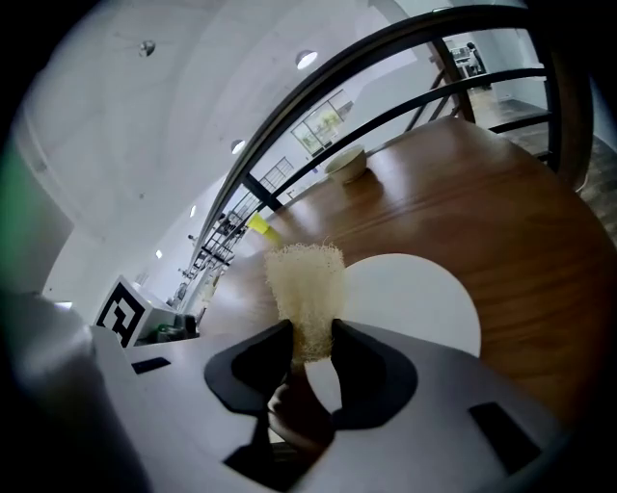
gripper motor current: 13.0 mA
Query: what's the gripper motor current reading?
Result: 13.0 mA
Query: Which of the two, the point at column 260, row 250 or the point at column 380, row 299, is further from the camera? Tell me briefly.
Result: That's the point at column 260, row 250.
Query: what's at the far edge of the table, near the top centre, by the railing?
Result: a light-coloured bowl
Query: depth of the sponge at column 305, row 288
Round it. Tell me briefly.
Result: 0.10 metres, roughly.
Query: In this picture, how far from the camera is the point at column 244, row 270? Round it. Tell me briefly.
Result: Depth: 0.47 metres.
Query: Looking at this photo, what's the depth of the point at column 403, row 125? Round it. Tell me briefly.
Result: Approximately 1.21 metres.
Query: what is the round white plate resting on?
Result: The plate is on the brown wooden table.
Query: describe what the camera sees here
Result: A fisheye view of a gripper holding a pale fibrous scrubber over a wooden table with a white plate, a bowl and a yellow object, with a dark railing behind it.
